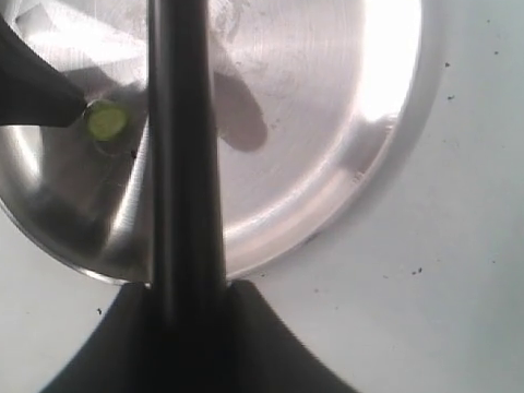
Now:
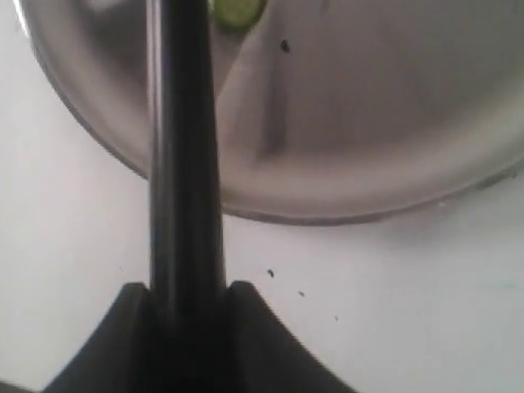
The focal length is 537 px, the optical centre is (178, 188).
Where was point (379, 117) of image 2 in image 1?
hidden
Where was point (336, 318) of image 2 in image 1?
hidden
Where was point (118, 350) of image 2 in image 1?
on the gripper
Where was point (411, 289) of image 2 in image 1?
hidden
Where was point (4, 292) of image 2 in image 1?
out of view
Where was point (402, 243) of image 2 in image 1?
hidden
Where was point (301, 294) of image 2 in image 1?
hidden
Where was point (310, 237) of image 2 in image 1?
hidden
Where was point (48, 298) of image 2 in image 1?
out of view
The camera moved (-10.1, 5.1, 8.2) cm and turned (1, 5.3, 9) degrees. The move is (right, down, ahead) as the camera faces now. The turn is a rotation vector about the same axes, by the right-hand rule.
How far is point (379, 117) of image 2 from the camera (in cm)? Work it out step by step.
Same point in image 1: hidden, so can't triangulate
Depth by eye ≈ 21.2 cm
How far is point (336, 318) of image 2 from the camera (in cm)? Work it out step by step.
Same point in image 1: hidden, so can't triangulate
Depth by eye ≈ 21.8 cm
